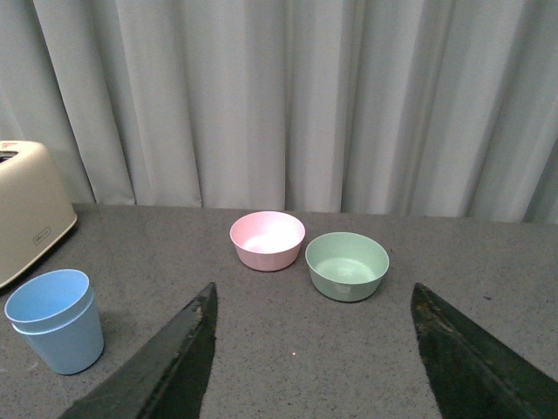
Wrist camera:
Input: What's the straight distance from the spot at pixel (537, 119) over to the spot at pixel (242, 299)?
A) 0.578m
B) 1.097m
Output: A
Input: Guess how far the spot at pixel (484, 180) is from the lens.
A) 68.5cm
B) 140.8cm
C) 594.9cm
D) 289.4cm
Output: A
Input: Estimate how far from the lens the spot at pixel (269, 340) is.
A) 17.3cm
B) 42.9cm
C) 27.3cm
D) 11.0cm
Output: B
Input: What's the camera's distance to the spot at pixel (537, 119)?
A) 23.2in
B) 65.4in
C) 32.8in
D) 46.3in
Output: A
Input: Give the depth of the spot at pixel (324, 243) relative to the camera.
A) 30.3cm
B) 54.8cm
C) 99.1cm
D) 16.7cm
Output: B
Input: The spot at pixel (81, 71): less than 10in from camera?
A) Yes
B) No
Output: B
